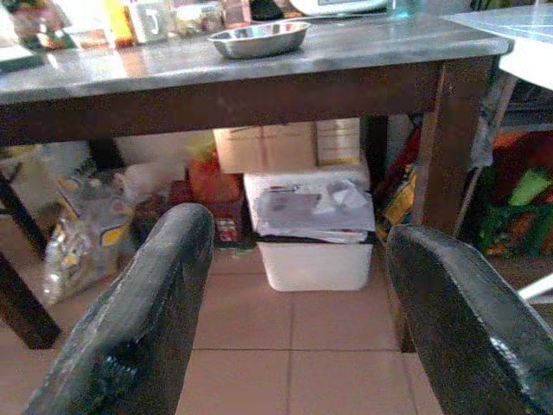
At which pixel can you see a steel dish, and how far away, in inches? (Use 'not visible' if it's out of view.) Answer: column 259, row 39, 19 inches
